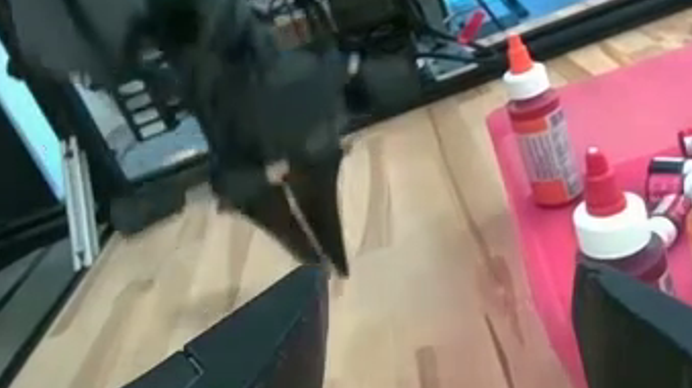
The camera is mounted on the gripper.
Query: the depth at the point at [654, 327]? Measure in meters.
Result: Roughly 0.083 m.
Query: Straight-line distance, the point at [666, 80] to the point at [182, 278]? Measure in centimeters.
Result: ~41.6 cm
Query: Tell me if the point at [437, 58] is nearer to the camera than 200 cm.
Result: yes
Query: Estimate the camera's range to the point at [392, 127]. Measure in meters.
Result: 0.718 m, roughly.
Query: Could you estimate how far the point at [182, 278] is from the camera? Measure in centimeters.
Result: 58.6 cm, roughly.
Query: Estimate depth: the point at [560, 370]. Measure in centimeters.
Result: The point at [560, 370] sits about 31.8 cm away.
